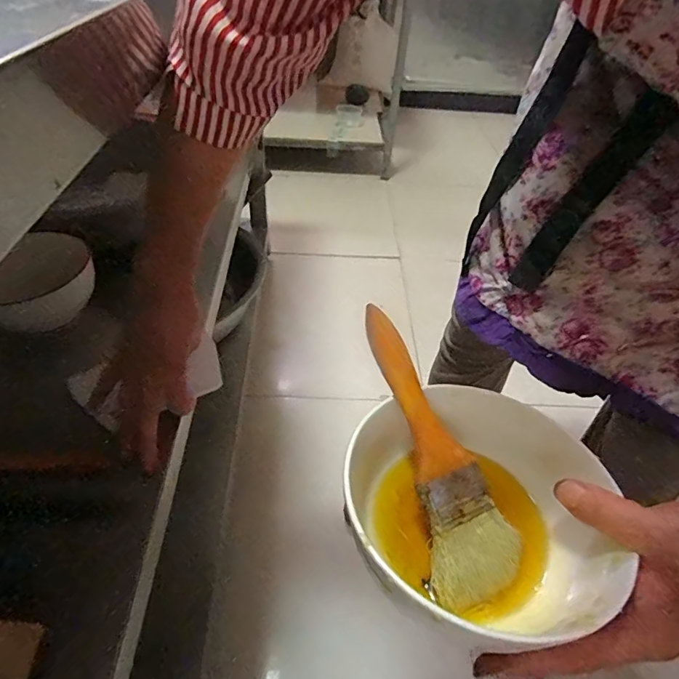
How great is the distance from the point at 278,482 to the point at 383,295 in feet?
2.211

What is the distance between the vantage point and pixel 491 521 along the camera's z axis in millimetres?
260

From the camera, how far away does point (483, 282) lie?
55.1 centimetres

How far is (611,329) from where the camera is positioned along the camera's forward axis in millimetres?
481

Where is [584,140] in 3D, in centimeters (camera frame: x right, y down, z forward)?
(23.7, -19.2, 43.0)

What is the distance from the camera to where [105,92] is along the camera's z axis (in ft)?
0.976

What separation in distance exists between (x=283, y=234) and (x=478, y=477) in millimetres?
1693

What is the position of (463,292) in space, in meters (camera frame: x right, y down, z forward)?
(0.162, -0.061, 0.580)

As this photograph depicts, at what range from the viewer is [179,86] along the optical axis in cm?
30.9

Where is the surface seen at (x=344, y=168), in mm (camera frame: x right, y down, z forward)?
(21, -775, 2012)

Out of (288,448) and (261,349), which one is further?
(261,349)

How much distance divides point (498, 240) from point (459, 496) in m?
0.361

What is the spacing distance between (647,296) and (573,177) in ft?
0.442

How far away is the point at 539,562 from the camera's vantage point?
0.258m

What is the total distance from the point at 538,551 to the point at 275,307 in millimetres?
1111

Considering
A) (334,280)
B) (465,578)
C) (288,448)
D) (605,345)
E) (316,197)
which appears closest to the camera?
(465,578)

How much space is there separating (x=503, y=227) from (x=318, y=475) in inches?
24.54

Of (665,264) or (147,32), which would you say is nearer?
(147,32)

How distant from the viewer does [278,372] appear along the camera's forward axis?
1.128 m

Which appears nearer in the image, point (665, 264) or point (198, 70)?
point (198, 70)

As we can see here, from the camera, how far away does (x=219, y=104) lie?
31.2 cm

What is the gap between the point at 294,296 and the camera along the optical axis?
1342mm

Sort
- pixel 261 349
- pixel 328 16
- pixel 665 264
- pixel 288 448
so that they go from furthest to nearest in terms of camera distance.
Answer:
pixel 261 349, pixel 288 448, pixel 665 264, pixel 328 16
